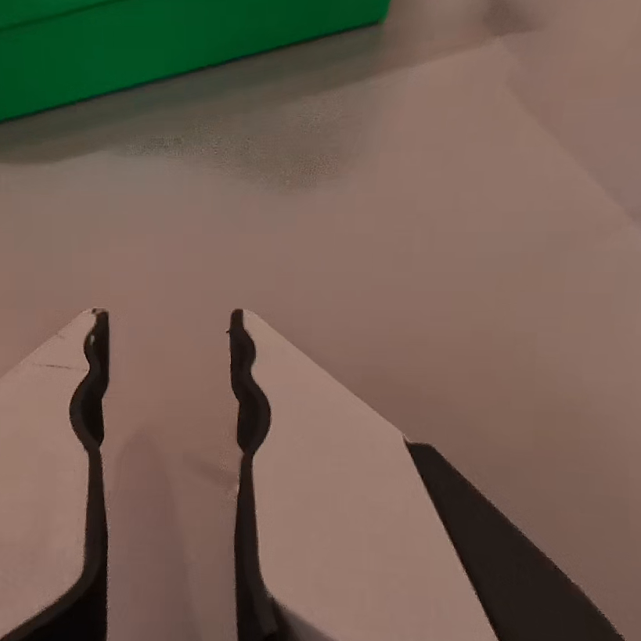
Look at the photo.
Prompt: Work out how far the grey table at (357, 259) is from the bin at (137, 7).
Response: 0.176 metres.

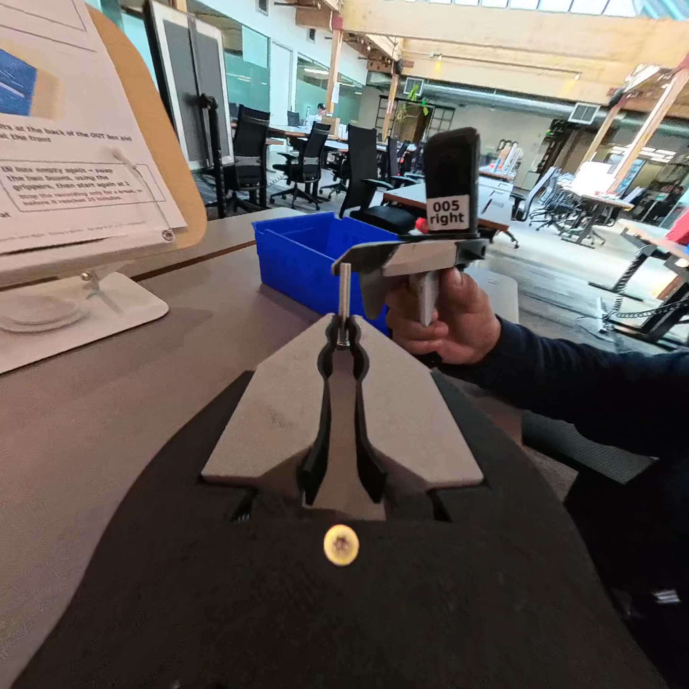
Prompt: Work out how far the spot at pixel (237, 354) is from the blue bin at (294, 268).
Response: 0.172 metres.

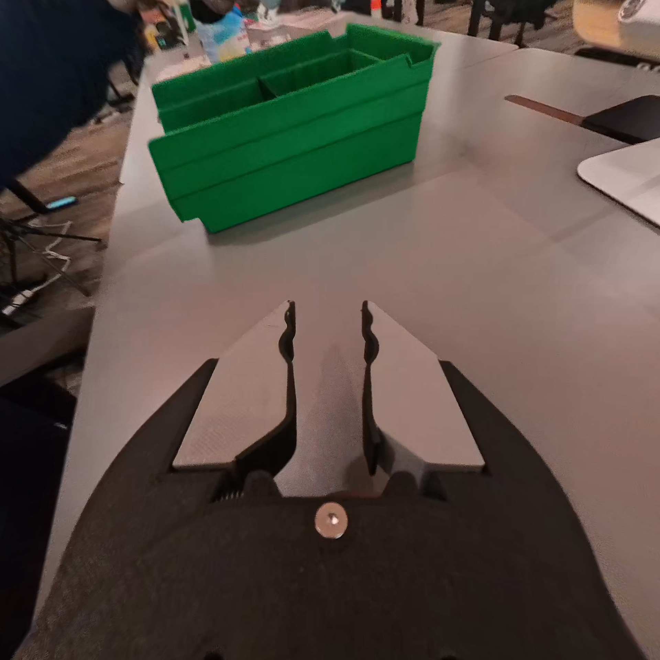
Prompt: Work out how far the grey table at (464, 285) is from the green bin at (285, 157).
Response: 0.216 metres.

